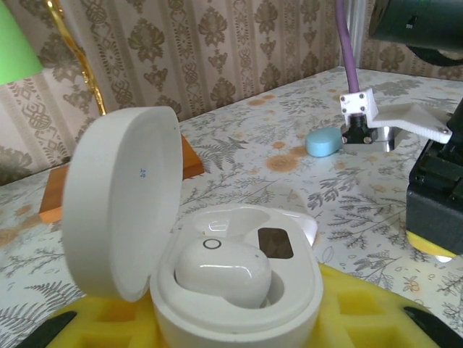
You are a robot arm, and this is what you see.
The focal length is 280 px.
What's the overall length of the seated earbud, in cm? Format: JSON
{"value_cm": 2.0}
Set the gripper width for the seated earbud: how wide is it, in cm? Format: JSON
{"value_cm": 1.3}
Estimate the distance between the camera and the charging case. (Unit: cm) Format: JSON
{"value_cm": 5.3}
